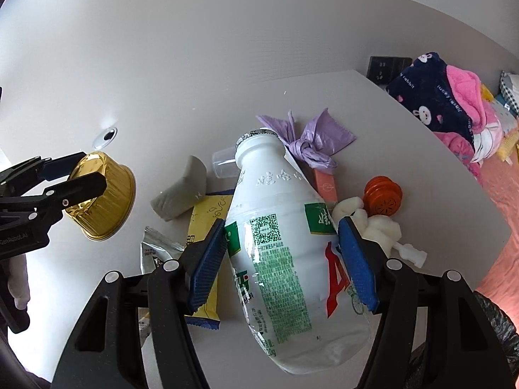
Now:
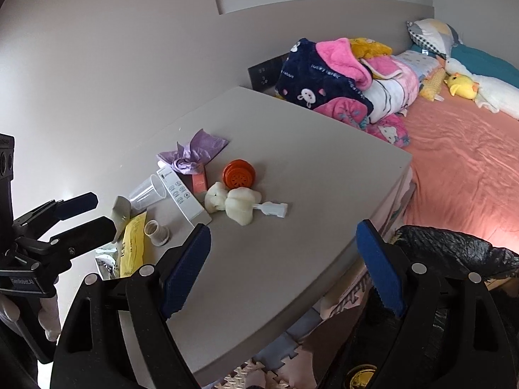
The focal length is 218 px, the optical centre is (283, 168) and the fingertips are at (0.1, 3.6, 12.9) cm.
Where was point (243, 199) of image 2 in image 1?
[390, 234]
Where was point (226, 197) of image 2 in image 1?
[369, 224]
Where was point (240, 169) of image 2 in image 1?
[394, 193]
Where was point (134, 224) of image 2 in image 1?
[215, 210]
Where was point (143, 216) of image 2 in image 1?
[228, 201]
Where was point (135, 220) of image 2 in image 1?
[216, 203]
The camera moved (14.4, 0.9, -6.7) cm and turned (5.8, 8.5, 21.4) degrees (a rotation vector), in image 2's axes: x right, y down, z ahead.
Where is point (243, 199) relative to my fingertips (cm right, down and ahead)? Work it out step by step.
Match in image 1: (390, 234)
Lens distortion: too large to triangulate
Estimated depth ≈ 25.9 cm
Right of the camera = (x − centre x) × depth / focal length = (243 − 283) × 25.9 / 218 = -4.8 cm
Down from the camera = (y − centre y) × depth / focal length = (199 − 168) × 25.9 / 218 = 3.7 cm
From the fingertips = (right, down, depth) − fingertips = (-4.8, 3.7, 25.9) − (0.1, 3.6, 12.9) = (-4.9, 0.1, 13.0) cm
If I closed now, would that point be between the fingertips? no
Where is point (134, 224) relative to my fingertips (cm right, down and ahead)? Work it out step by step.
Match in image 1: (215, 210)
Lens distortion: too large to triangulate
Estimated depth ≈ 25.6 cm
Right of the camera ≈ -21.8 cm
Down from the camera ≈ 8.2 cm
From the fingertips = (right, down, depth) − fingertips = (-21.8, 8.2, 25.6) − (0.1, 3.6, 12.9) = (-21.9, 4.6, 12.7) cm
If I closed now, would that point be between the fingertips? no
